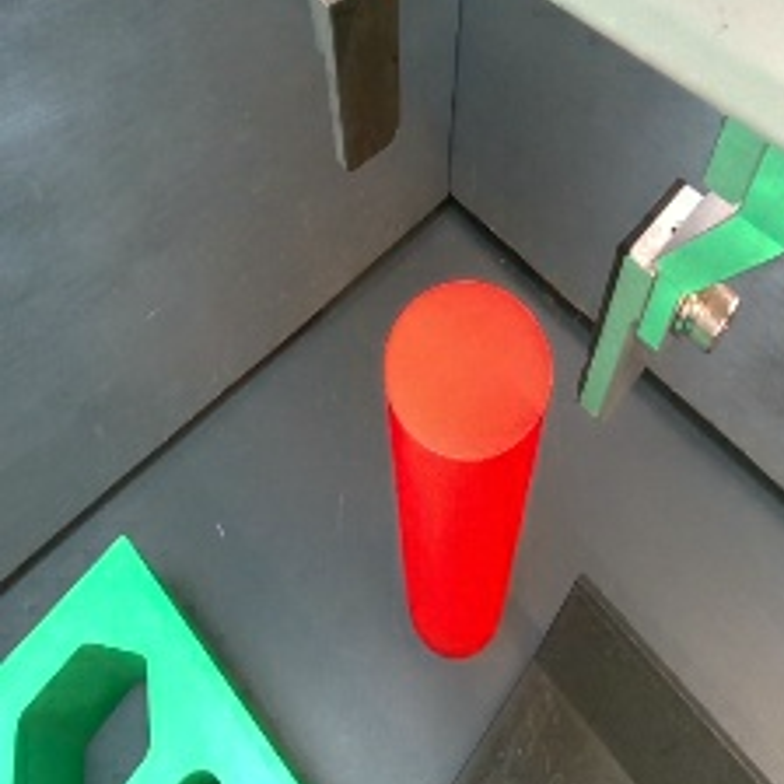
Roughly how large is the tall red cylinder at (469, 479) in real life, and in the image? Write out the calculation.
Actual size ~ 14.4 cm
Edges: (469, 281), (469, 652)
Apparent size = 652 - 281 = 371 px
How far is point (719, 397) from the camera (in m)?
0.313
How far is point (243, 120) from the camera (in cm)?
33.0
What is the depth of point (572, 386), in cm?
34.1
